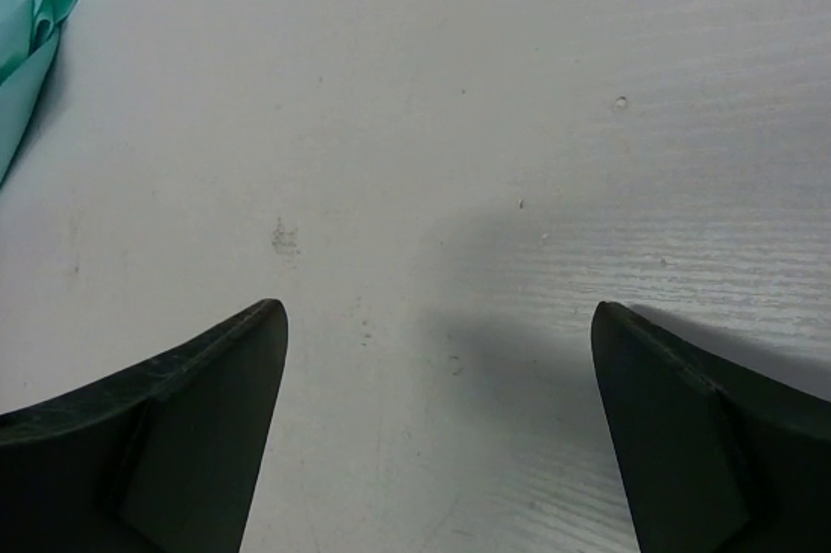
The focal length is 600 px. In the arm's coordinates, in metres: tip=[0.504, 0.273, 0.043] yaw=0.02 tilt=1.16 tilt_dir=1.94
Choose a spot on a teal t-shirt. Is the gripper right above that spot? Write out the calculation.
Teal t-shirt: at (5, 38)
Spot straight below the gripper: (489, 314)
Offset right in the picture ≈ -0.346 m
Offset up in the picture ≈ 0.183 m
Picture right, in the arm's axes = (cos(yaw), sin(yaw)) = (cos(0.02), sin(0.02)) = (1.000, 0.020)
Picture up, in the arm's axes = (-sin(yaw), cos(yaw)) = (-0.020, 1.000)
Move = offset right · picture right + offset up · picture up = -0.346 · (1.000, 0.020) + 0.183 · (-0.020, 1.000) = (-0.350, 0.176) m
New position = tip + move = (0.504, 0.273) + (-0.350, 0.176) = (0.154, 0.449) m
Distance to move = √((-0.350)² + 0.176²) = 0.392 m
Lined up (within 0.02 m)? 0.392 ≥ 0.02, so no
